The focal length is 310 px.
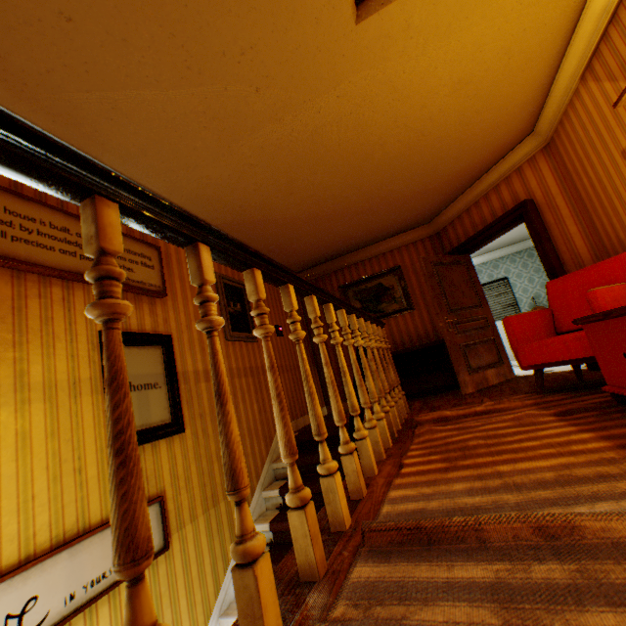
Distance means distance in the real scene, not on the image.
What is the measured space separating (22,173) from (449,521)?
1.57m

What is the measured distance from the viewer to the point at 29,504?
6.34 ft

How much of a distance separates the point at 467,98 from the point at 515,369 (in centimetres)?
516

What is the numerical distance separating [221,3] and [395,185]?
10.5ft

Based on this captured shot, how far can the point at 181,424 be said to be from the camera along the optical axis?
10.1 feet

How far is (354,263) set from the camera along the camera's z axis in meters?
6.88

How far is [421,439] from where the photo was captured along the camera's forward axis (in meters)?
2.54

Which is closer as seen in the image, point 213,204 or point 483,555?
point 483,555

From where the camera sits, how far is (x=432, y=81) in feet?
10.1

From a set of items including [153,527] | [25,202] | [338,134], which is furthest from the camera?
[338,134]

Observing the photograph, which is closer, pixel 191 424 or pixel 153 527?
pixel 153 527

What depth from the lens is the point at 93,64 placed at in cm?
225

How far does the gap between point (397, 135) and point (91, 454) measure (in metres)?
4.32

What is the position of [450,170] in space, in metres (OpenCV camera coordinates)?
(2.05, -2.12, 4.67)

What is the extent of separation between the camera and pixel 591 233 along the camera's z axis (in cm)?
387

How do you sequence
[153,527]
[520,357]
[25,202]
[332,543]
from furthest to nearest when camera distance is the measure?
[520,357] > [153,527] > [25,202] > [332,543]

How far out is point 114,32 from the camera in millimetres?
2104

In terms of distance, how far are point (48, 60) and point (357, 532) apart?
3465 millimetres

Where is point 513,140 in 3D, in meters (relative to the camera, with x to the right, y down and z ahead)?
(2.76, -2.38, 4.31)

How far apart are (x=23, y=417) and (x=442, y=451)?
9.06 feet

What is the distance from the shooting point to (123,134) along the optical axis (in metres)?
2.84

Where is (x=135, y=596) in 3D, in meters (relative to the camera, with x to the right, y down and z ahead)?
(-0.33, 0.52, 0.57)

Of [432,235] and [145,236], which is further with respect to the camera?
[432,235]
